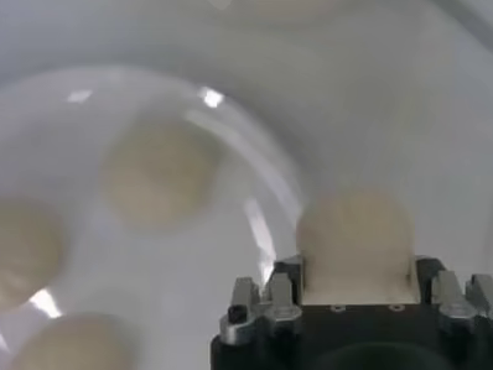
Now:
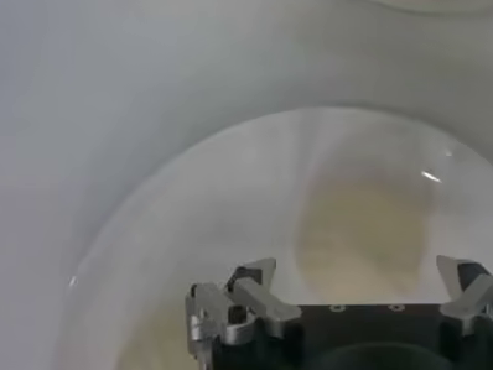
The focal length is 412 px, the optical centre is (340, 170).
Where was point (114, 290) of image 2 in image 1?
out of view
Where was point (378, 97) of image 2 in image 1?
[190, 67]
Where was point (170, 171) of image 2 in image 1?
[2, 90]
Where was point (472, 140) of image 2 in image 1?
[261, 111]
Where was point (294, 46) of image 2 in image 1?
[127, 18]
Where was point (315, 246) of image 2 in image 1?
[120, 169]
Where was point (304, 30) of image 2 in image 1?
[137, 8]
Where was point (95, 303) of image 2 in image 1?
out of view
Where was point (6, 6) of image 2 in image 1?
out of view
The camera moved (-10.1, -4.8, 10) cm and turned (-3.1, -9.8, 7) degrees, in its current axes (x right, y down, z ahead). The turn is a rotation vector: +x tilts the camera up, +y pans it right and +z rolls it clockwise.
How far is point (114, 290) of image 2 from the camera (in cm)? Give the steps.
Match in image 1: out of view, so can't triangulate
Estimated depth ≈ 22.5 cm
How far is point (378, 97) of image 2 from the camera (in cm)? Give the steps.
Match in image 1: (190, 67)
Lens distortion: small
Without the rotation = (190, 67) rotated by (3.1, 9.8, -7) degrees = (252, 63)
Disparity in x = 252 - 378 = -126 px
Pixels from centre = 252 - 340 = -88 px
Depth = (focal length × move right - pixels from centre × move ahead) / disparity = (412 × (-10.1) - (-88) × 10) / (-126) = (-4161.2 - (-880)) / (-126) = -3281.2 / (-126) = 26.0 cm
